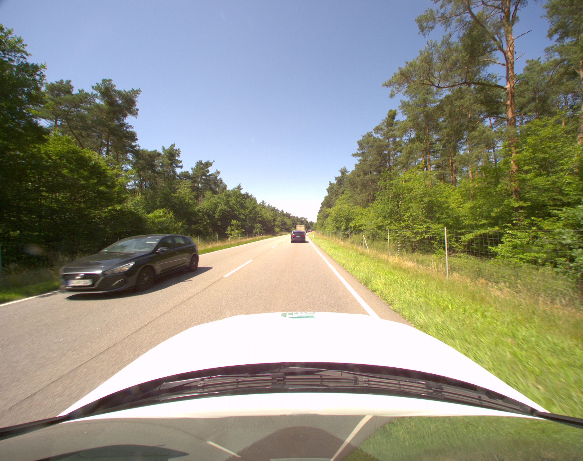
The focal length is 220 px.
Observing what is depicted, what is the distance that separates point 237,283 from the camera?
634 cm

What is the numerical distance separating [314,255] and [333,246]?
533 cm

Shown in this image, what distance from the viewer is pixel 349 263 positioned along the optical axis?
9.25 metres

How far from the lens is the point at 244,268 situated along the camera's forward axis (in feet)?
28.9

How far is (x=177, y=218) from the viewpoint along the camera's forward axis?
1314 inches

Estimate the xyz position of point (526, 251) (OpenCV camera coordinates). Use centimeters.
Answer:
(1003, 95, 947)

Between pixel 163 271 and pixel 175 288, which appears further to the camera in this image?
pixel 163 271

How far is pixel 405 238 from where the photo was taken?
64.2 feet

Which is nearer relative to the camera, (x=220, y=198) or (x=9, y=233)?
(x=9, y=233)

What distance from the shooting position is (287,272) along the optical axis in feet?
26.3

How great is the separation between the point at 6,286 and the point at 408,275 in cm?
1257

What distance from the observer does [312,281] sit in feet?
21.0

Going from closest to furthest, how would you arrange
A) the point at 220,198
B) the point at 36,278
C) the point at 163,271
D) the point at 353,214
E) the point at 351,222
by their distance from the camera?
the point at 163,271 → the point at 36,278 → the point at 351,222 → the point at 353,214 → the point at 220,198

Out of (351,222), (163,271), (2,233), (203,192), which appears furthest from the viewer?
(203,192)

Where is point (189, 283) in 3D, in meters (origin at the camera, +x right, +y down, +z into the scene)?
(-3.15, 1.59, 6.51)

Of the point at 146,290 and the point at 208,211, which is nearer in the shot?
the point at 146,290

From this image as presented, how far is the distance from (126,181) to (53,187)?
9549 millimetres

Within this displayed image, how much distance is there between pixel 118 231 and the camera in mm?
15514

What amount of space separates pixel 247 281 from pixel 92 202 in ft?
49.3

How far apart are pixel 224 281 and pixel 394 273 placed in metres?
5.34

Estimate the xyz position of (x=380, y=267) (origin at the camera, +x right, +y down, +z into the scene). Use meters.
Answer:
(3.30, 1.46, 8.47)

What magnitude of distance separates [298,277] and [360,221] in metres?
29.8

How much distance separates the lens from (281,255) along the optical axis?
13.4m
